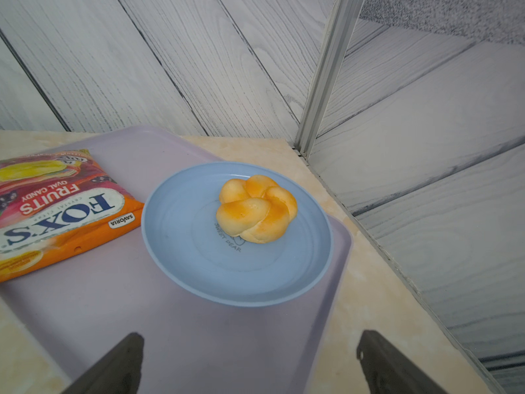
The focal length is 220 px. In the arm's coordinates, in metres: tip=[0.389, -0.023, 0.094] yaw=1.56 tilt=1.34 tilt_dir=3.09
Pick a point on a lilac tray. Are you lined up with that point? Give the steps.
Lilac tray: pixel (93, 307)
Going straight down, the gripper lands at: (233, 389)
Gap right in the picture ~ -0.106 m
Gap up in the picture ~ 0.040 m
Picture right, in the arm's axes = (cos(yaw), sin(yaw)) = (cos(1.56), sin(1.56)) = (0.011, 1.000)
Picture up, in the arm's axes = (-sin(yaw), cos(yaw)) = (-1.000, 0.011)
Move = gap right * picture right + gap up * picture up = -0.106 * (0.011, 1.000) + 0.040 * (-1.000, 0.011) = (-0.041, -0.106) m
Target = tip + move = (0.389, -0.023) + (-0.041, -0.106) = (0.348, -0.129) m
Length of the move = sqrt((-0.041)**2 + (-0.106)**2) = 0.114 m
Lined up (within 0.02 m)? 0.114 >= 0.02, so no
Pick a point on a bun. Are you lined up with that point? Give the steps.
Bun: pixel (256, 207)
Going straight down, the gripper lands at: (233, 389)
Gap right in the picture ~ 0.009 m
Gap up in the picture ~ 0.119 m
Picture right, in the arm's axes = (cos(yaw), sin(yaw)) = (cos(1.56), sin(1.56)) = (0.011, 1.000)
Picture up, in the arm's axes = (-sin(yaw), cos(yaw)) = (-1.000, 0.011)
Move = gap right * picture right + gap up * picture up = 0.009 * (0.011, 1.000) + 0.119 * (-1.000, 0.011) = (-0.119, 0.010) m
Target = tip + move = (0.389, -0.023) + (-0.119, 0.010) = (0.270, -0.013) m
Length of the move = sqrt((-0.119)**2 + 0.010**2) = 0.119 m
Lined up (within 0.02 m)? 0.119 >= 0.02, so no
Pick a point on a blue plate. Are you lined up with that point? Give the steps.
Blue plate: pixel (195, 259)
Going straight down, the gripper lands at: (233, 389)
Gap right in the picture ~ -0.040 m
Gap up in the picture ~ 0.081 m
Picture right, in the arm's axes = (cos(yaw), sin(yaw)) = (cos(1.56), sin(1.56)) = (0.011, 1.000)
Picture up, in the arm's axes = (-sin(yaw), cos(yaw)) = (-1.000, 0.011)
Move = gap right * picture right + gap up * picture up = -0.040 * (0.011, 1.000) + 0.081 * (-1.000, 0.011) = (-0.081, -0.039) m
Target = tip + move = (0.389, -0.023) + (-0.081, -0.039) = (0.308, -0.062) m
Length of the move = sqrt((-0.081)**2 + (-0.039)**2) = 0.090 m
Lined up (within 0.02 m)? 0.090 >= 0.02, so no
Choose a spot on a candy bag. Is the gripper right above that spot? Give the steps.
Candy bag: pixel (34, 218)
Going straight down, the gripper lands at: (233, 389)
Gap right in the picture ~ -0.168 m
Gap up in the picture ~ 0.089 m
Picture right, in the arm's axes = (cos(yaw), sin(yaw)) = (cos(1.56), sin(1.56)) = (0.011, 1.000)
Picture up, in the arm's axes = (-sin(yaw), cos(yaw)) = (-1.000, 0.011)
Move = gap right * picture right + gap up * picture up = -0.168 * (0.011, 1.000) + 0.089 * (-1.000, 0.011) = (-0.091, -0.167) m
Target = tip + move = (0.389, -0.023) + (-0.091, -0.167) = (0.298, -0.190) m
Length of the move = sqrt((-0.091)**2 + (-0.167)**2) = 0.190 m
Lined up (within 0.02 m)? 0.190 >= 0.02, so no
